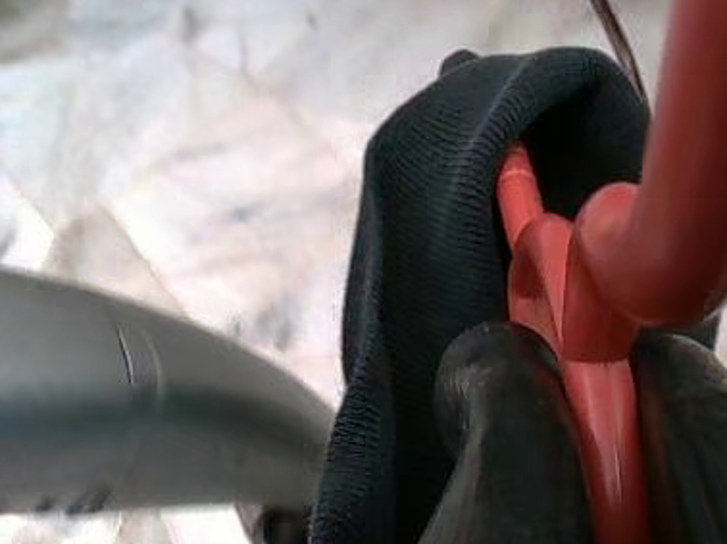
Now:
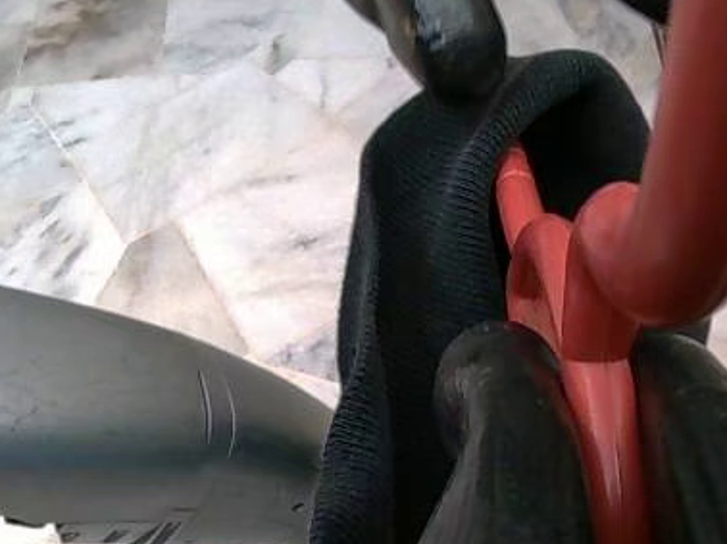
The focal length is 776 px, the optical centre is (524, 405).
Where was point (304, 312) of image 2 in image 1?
[248, 284]
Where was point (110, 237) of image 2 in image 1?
[37, 227]
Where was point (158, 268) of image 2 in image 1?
[91, 253]
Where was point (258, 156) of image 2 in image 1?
[183, 129]
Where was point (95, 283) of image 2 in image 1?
hidden
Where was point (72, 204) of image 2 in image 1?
out of view
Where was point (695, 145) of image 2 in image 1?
on the gripper
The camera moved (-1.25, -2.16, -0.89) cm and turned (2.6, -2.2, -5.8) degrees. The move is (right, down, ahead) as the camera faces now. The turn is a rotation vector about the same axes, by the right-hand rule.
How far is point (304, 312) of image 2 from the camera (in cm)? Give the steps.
In image 1: (248, 284)
Lens distortion: small
Without the rotation = (248, 284) rotated by (-2.6, 2.2, 5.8) degrees = (294, 296)
Disparity in y = 296 − 312 = -16 px
Pixels from centre = 296 − 405 = -109 px
Depth = (focal length × move down − pixels from centre × move ahead) / disparity = (776 × (-2.16) − (-109) × (-0.89)) / (-16) = (-1676.16 − 97.01) / (-16) = -1773.17 / (-16) = 110.8 cm
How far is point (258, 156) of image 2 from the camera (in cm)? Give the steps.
In image 1: (183, 129)
Lens distortion: small
Without the rotation = (183, 129) rotated by (-2.6, 2.2, 5.8) degrees = (250, 141)
Disparity in y = 141 − 156 = -15 px
Pixels from centre = 141 − 405 = -264 px
Depth = (focal length × move down − pixels from centre × move ahead) / disparity = (776 × (-2.16) − (-264) × (-0.89)) / (-15) = (-1676.16 − 234.96) / (-15) = -1911.12 / (-15) = 127.4 cm
